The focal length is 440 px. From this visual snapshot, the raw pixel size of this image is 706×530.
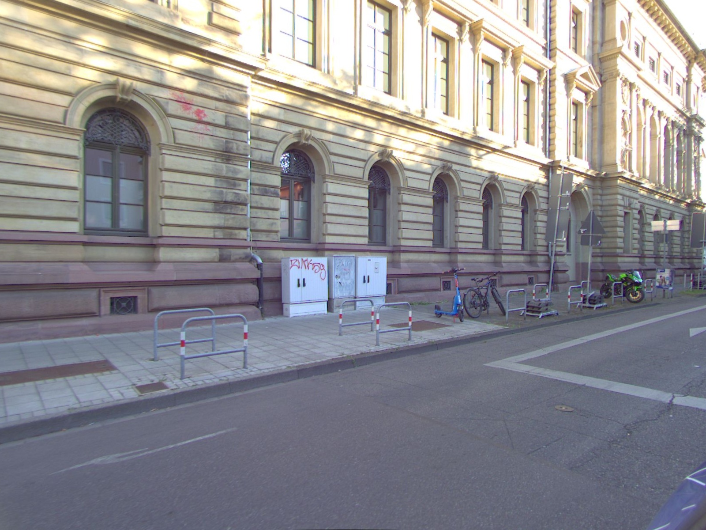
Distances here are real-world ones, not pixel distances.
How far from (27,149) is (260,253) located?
16.0 feet

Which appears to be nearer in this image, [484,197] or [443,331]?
[443,331]

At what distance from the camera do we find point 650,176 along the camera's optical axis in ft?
87.1

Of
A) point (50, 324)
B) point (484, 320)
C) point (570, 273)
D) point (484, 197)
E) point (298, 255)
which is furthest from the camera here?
point (570, 273)

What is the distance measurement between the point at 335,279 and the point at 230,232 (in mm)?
2984

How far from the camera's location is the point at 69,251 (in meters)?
7.66

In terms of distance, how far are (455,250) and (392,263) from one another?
10.4 ft

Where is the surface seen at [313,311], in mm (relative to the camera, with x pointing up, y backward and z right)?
(-1101, -10861, -986)

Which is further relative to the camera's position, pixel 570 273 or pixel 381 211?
pixel 570 273

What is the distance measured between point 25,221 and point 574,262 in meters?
23.0

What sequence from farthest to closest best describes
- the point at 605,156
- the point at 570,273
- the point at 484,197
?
1. the point at 605,156
2. the point at 570,273
3. the point at 484,197

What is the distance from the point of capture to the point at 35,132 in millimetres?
7358

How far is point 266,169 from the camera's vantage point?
10691 millimetres

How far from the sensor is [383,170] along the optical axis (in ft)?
45.4

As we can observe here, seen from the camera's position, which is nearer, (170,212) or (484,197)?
(170,212)

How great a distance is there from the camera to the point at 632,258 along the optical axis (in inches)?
925

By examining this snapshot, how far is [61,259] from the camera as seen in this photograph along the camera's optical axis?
7.62 meters

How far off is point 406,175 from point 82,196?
29.6 ft

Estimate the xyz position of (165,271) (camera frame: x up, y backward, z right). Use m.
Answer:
(-0.12, -8.56, -3.69)

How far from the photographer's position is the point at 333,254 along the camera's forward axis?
11238 mm

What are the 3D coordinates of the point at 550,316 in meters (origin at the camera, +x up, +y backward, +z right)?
(-1.28, -11.39, 5.11)

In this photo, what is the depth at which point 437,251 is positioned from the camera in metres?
15.5

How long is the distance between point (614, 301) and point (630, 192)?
1115cm
